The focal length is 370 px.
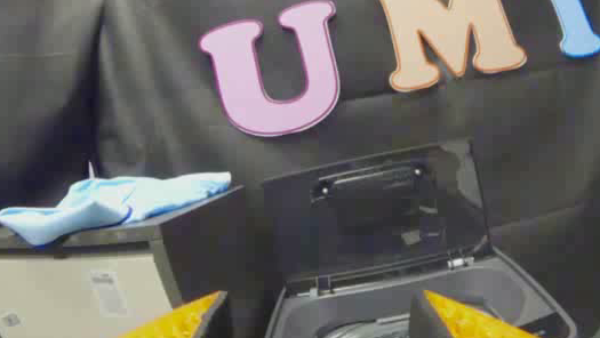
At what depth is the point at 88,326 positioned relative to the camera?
1.082 ft

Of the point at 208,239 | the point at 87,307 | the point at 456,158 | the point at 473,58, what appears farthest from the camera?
the point at 473,58

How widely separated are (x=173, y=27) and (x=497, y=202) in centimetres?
87.4

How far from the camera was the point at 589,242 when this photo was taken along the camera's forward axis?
686 millimetres

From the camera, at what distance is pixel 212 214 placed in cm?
43.5

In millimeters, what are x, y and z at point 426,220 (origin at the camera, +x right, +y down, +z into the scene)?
(205, 99, 580)

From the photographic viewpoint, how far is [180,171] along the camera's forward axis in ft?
2.701

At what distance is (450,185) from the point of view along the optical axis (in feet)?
1.873

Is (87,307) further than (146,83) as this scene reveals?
No

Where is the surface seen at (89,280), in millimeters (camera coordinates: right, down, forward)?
(-214, 131, 321)

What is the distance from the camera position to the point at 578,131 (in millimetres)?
676

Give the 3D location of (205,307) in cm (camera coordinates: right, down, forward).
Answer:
(-4.0, 6.6, 14.2)

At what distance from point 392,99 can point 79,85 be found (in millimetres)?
724

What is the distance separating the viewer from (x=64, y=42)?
0.715 meters

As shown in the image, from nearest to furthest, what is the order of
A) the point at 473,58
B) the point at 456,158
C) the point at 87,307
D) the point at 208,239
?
the point at 87,307
the point at 208,239
the point at 456,158
the point at 473,58

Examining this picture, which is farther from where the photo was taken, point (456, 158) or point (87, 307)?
point (456, 158)

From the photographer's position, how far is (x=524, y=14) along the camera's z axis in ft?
2.214

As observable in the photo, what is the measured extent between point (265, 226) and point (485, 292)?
378mm

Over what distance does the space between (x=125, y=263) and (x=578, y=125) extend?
89.7 centimetres

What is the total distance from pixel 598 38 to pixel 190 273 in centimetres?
100.6

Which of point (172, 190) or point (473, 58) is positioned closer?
point (172, 190)

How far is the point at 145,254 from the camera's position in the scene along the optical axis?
308 millimetres

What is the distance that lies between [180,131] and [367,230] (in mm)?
490
